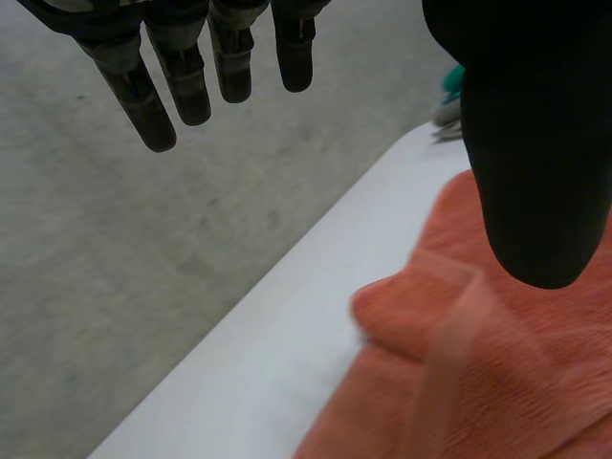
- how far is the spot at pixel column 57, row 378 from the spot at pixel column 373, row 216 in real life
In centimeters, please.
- Approximately 52.5 centimeters.
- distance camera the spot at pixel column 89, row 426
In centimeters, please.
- Approximately 55.1 centimeters.
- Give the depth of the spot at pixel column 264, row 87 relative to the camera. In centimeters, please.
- Approximately 76.8 centimeters.
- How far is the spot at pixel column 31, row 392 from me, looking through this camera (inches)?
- Approximately 20.5 inches.
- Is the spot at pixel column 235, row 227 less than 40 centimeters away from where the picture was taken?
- No.
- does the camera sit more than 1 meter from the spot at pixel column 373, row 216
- No.
